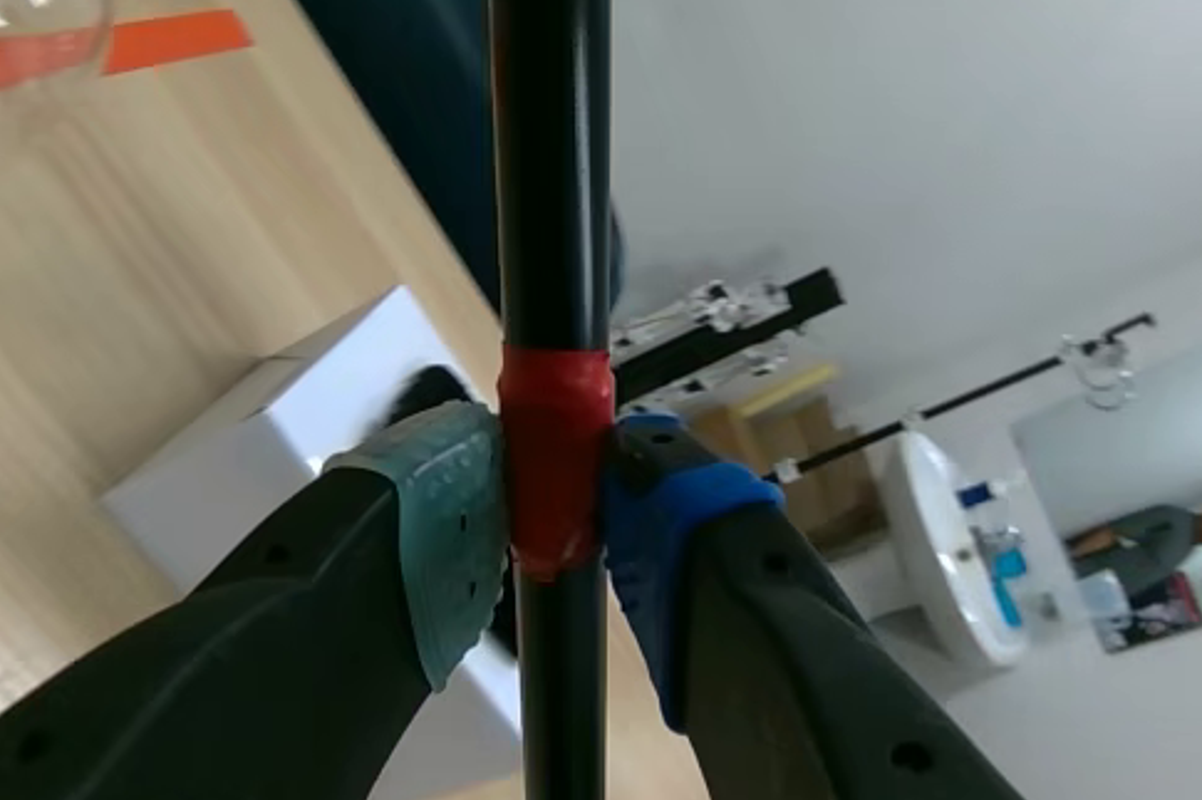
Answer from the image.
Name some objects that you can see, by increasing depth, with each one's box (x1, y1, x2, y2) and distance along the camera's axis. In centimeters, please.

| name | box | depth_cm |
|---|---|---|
| white sink | [885, 431, 1029, 666] | 225.6 |
| cardboard box | [689, 396, 887, 555] | 256.5 |

